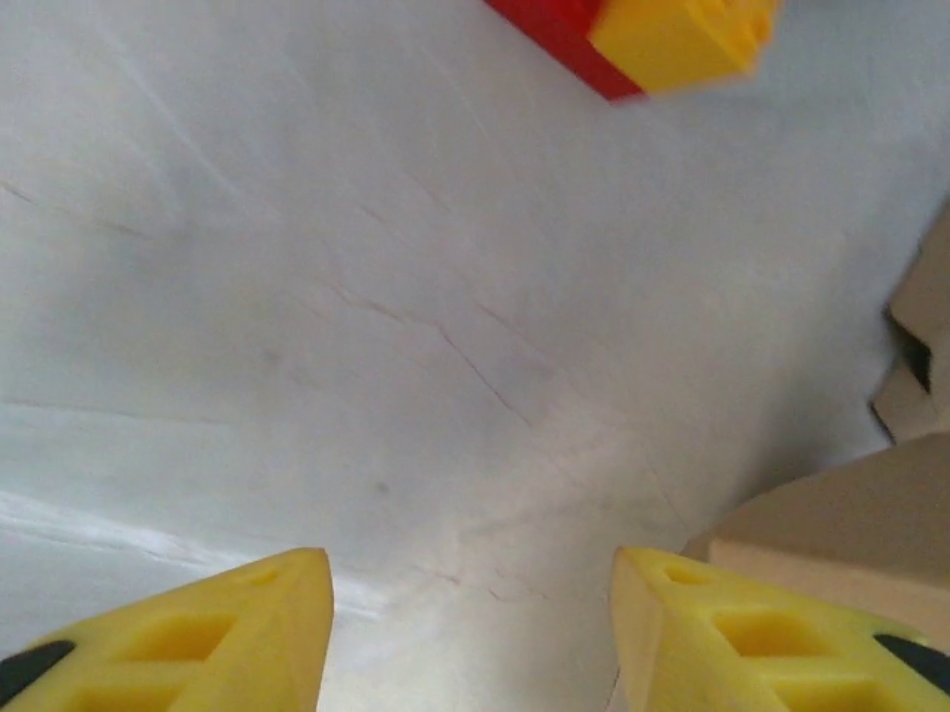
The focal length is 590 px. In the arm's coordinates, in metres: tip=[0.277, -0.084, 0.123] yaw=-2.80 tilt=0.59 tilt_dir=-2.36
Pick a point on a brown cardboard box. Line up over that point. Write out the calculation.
Brown cardboard box: pixel (912, 404)
Going straight down, the gripper lands at: (292, 410)
Offset right in the image: about 0.381 m
Offset up in the image: about -0.054 m
Image right, in the arm's axes = (cos(yaw), sin(yaw)) = (cos(-2.80), sin(-2.80)) = (-0.942, -0.335)
Image up, in the arm's axes = (-sin(yaw), cos(yaw)) = (0.335, -0.942)
Move = offset right * image right + offset up * image up = 0.381 * (-0.942, -0.335) + (-0.054) * (0.335, -0.942) = (-0.377, -0.077) m
Target = tip + move = (0.277, -0.084) + (-0.377, -0.077) = (-0.100, -0.161) m
Length of the move = sqrt((-0.377)^2 + (-0.077)^2) = 0.385 m
Lined up already (within 0.02 m)? 0.385 >= 0.02, so no
